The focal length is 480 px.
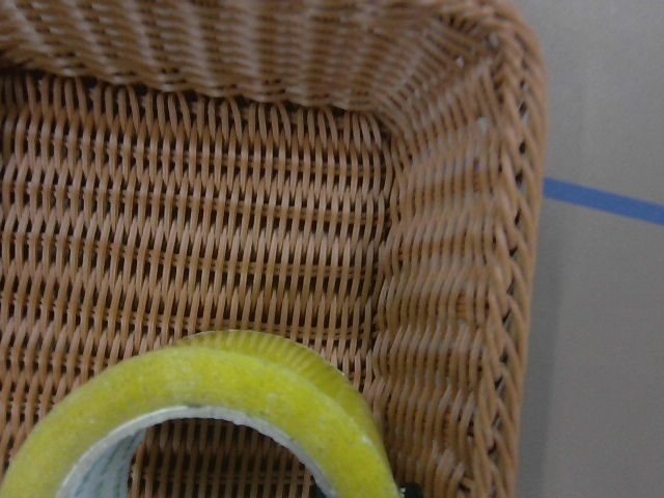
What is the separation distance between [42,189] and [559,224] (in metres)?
0.236

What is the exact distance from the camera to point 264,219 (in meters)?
0.208

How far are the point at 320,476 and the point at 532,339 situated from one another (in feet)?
0.494

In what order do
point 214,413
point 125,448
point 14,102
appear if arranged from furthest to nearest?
point 14,102 → point 125,448 → point 214,413

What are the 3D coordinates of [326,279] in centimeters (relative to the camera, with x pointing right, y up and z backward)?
(-0.2, -1.2, -20.9)

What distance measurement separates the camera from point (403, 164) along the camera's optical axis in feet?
0.695

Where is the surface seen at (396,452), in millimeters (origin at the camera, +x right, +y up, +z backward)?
(25, -79, -189)

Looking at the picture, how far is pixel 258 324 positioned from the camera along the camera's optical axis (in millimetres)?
204

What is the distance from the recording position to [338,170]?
0.688 ft

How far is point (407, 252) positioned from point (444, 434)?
0.071m

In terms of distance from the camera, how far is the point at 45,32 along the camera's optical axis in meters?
0.182

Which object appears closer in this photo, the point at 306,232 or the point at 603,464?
the point at 306,232

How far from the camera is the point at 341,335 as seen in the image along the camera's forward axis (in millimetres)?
207

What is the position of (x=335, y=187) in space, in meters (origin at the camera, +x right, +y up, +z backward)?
(0.002, 0.028, -0.211)

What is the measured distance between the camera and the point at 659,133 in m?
0.247

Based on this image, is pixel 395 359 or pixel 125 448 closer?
pixel 125 448

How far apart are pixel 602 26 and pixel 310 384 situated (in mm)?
242

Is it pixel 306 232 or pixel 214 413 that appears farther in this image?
pixel 306 232

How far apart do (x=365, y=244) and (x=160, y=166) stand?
0.094m

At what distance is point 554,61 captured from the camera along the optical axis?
24.2 centimetres

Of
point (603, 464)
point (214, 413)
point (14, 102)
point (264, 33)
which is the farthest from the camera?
point (603, 464)

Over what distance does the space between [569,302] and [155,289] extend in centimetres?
19.4

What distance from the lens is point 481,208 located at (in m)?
0.170
